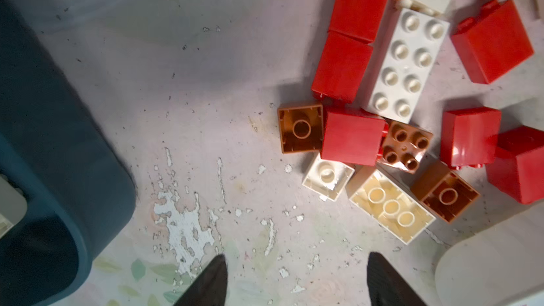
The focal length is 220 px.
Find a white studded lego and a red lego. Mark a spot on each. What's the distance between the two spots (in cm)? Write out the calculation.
White studded lego: pixel (416, 33), depth ≈ 14.1 cm
Red lego: pixel (491, 40), depth ≈ 14.3 cm
Offset in the image plane ≈ 5.0 cm
Depth offset = 14.3 - 14.1 = 0.2 cm
Distance = √(offset in the image plane² + depth offset²) = √(5.0² + 0.2²) = 5.0 cm
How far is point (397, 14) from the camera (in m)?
0.144
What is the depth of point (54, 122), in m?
0.151
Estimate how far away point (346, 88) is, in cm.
15.6
